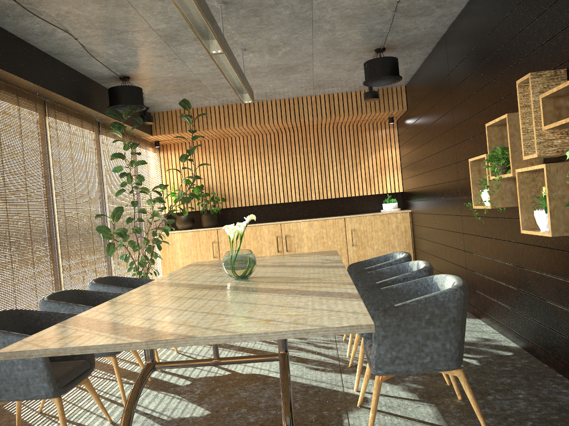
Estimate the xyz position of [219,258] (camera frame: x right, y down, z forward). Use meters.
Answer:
(-1.25, 0.89, 9.53)

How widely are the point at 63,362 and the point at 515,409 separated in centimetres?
321

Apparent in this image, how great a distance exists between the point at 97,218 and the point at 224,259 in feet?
11.7

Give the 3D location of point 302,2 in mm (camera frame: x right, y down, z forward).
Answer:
(171, -2061, 4817)

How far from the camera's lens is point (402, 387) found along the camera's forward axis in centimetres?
390

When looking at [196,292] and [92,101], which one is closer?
[196,292]

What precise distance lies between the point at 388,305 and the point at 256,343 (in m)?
2.46

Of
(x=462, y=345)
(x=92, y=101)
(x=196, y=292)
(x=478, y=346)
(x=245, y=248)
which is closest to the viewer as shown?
(x=462, y=345)

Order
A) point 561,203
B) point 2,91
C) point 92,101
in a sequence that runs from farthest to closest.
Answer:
point 92,101, point 2,91, point 561,203

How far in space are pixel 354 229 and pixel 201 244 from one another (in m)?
2.95

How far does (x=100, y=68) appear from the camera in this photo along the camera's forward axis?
6.26 metres

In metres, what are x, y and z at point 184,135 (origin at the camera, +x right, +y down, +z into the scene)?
(-1.89, -1.46, 9.28)

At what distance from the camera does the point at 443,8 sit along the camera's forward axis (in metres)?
5.31

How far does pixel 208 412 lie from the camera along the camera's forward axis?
375cm

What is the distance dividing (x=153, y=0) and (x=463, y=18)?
327cm

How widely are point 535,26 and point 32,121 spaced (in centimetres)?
513

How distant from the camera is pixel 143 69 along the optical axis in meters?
6.45

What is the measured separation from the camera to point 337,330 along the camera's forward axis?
2250 millimetres

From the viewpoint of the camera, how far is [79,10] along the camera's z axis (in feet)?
14.9

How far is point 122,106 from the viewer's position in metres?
6.53

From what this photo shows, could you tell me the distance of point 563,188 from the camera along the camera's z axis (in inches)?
129

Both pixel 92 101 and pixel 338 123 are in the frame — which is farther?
pixel 338 123

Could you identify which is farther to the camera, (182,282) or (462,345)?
(182,282)
